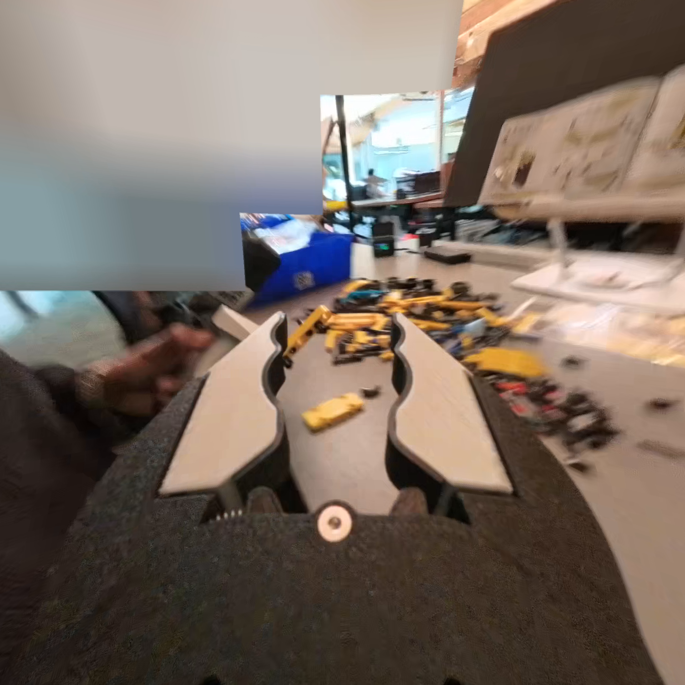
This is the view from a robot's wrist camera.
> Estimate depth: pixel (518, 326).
About 38.9 centimetres
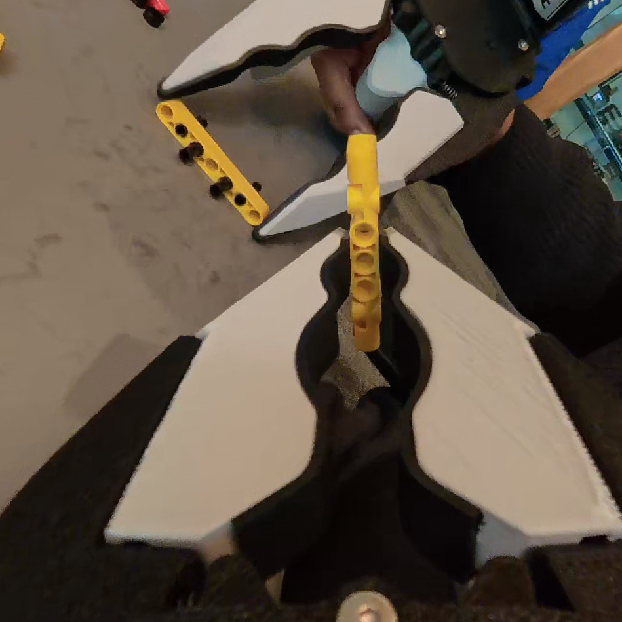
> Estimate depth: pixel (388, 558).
About 20.2 centimetres
